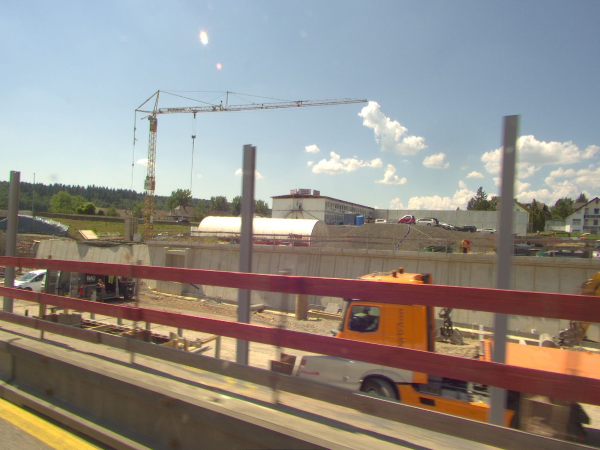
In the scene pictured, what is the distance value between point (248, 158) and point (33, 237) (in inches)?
2971

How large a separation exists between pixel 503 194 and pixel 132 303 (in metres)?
25.0

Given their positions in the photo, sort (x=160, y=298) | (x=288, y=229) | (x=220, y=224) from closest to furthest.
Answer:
(x=160, y=298)
(x=288, y=229)
(x=220, y=224)

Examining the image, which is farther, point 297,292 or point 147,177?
point 147,177

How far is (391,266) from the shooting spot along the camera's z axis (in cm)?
2844

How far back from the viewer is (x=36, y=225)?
73954 millimetres

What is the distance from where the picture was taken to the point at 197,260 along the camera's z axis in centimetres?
3588

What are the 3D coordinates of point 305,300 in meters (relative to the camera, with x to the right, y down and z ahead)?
(0.35, 5.52, 27.93)

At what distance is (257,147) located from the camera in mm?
8496

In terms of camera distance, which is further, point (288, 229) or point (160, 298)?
point (288, 229)

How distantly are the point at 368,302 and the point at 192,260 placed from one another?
94.2 feet

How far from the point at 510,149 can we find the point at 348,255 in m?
24.3

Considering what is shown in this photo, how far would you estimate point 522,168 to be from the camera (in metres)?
6.24

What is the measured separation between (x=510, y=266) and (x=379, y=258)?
23.2 metres

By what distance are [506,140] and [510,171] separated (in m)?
0.49

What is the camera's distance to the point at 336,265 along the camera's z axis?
30.4 metres

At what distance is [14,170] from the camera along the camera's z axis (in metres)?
12.5

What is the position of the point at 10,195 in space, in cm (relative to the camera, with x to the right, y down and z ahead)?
(-1022, -102, 1250)

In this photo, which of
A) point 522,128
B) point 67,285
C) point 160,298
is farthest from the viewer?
point 160,298

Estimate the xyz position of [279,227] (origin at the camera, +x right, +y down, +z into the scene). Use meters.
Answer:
(-3.78, 0.37, 67.89)

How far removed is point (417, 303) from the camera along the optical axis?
981cm

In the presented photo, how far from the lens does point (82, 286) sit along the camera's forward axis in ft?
74.9
